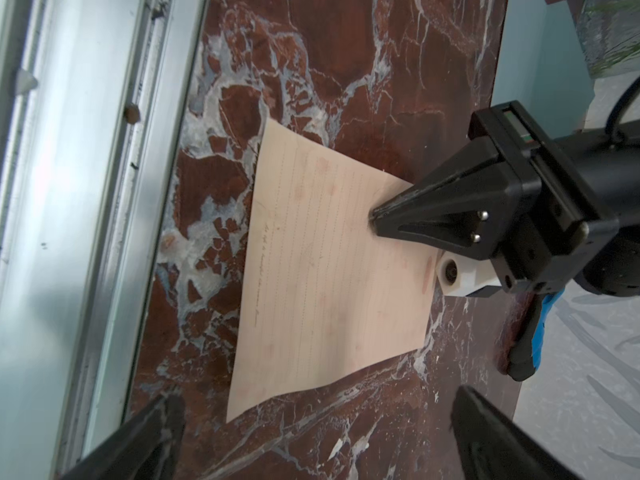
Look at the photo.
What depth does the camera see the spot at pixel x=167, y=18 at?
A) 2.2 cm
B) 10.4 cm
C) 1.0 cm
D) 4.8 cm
B
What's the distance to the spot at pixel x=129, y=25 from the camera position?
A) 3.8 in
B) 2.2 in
A
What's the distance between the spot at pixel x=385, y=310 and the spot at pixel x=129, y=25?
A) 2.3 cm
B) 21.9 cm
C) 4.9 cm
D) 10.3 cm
B
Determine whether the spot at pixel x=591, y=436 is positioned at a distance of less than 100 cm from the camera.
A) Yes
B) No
A
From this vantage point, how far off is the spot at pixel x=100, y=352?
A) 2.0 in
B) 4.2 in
B
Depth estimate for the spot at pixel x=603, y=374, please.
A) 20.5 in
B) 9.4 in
A
